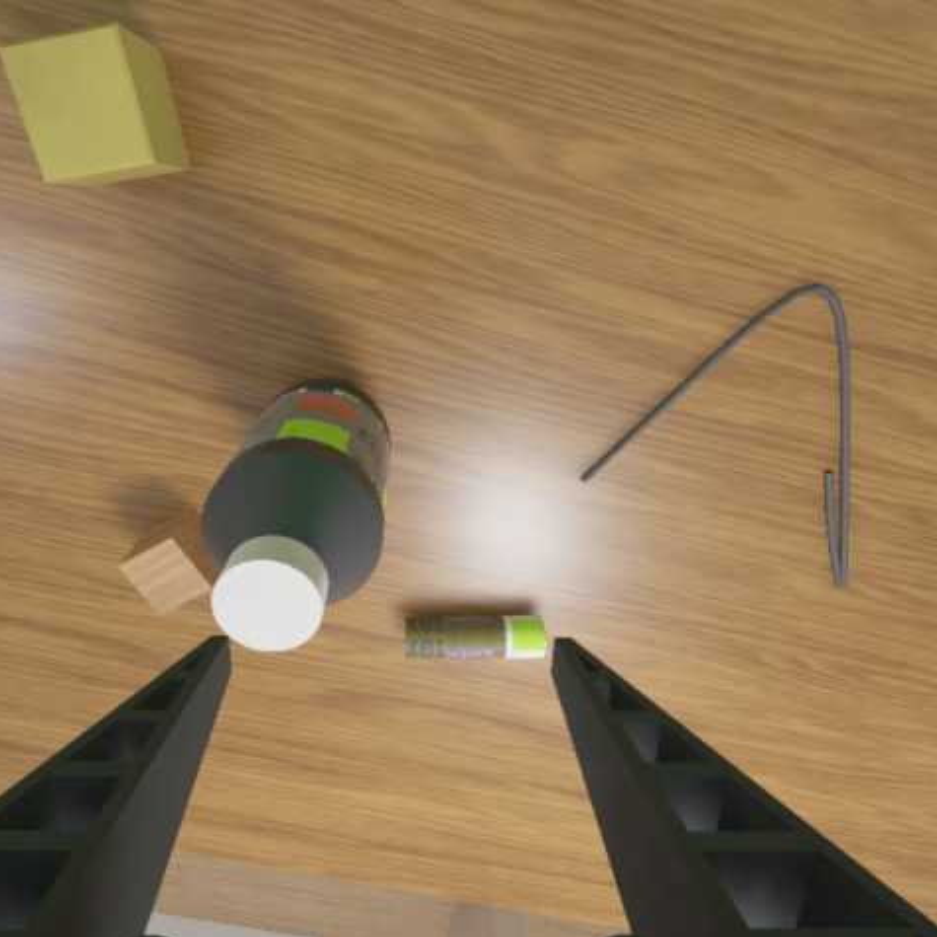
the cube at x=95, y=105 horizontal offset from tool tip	Left by 9.5 centimeters.
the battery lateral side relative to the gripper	Right.
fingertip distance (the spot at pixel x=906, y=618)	34.1 centimeters.
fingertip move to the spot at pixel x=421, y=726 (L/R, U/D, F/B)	Right by 1.5 centimeters; down by 18.4 centimeters; forward by 19.3 centimeters.
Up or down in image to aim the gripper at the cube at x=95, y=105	Up.
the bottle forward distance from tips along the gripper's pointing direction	7.0 centimeters.
